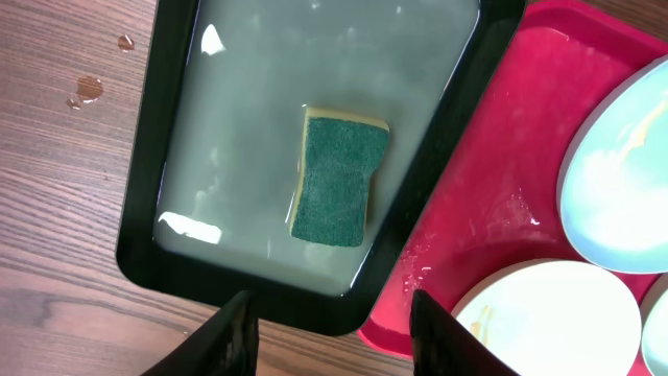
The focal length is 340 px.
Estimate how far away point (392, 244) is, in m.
0.248
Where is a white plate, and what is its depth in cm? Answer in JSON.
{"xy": [550, 313], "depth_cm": 30.3}
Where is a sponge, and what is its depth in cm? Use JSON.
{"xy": [344, 144], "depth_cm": 21.7}
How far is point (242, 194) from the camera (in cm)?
25.9
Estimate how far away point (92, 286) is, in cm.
28.7
